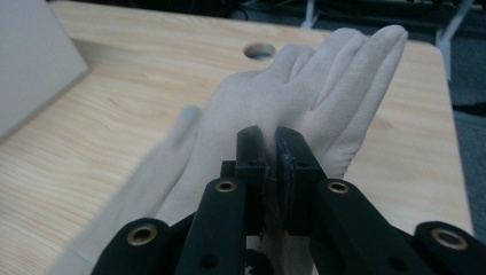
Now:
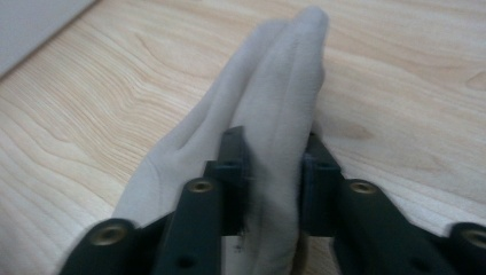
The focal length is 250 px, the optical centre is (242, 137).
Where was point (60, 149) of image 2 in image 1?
[66, 162]
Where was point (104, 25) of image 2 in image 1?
[85, 94]
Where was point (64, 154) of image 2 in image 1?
[70, 164]
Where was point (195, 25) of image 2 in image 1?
[144, 90]
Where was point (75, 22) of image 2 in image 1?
[63, 93]
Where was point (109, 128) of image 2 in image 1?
[97, 147]
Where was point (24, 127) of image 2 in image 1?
[38, 155]
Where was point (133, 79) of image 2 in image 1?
[109, 121]
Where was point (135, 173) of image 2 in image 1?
[117, 164]
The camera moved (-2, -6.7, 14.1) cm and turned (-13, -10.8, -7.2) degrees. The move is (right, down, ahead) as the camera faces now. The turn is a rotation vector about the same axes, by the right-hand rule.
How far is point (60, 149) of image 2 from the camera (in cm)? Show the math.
Same point in image 1: (66, 162)
Lens distortion: small
With the camera's turn undone = (66, 162) rotated by (13, 10.8, 7.2) degrees = (129, 88)
Disparity in x = 129 - 60 = 69 px
Pixels from centre = 129 - 242 = -113 px
Depth = (focal length * move right - pixels from centre * move ahead) / disparity = (250 * (-2) - (-113) * 14.1) / 69 = (-500 - (-1593.3)) / 69 = 1093.3 / 69 = 15.8 cm
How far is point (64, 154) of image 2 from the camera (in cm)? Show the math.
Same point in image 1: (70, 164)
Lens distortion: small
With the camera's turn undone = (70, 164) rotated by (13, 10.8, 7.2) degrees = (132, 90)
Disparity in x = 132 - 64 = 68 px
Pixels from centre = 132 - 242 = -110 px
Depth = (focal length * move right - pixels from centre * move ahead) / disparity = (250 * (-2) - (-110) * 14.1) / 68 = (-500 - (-1551)) / 68 = 1051 / 68 = 15.5 cm
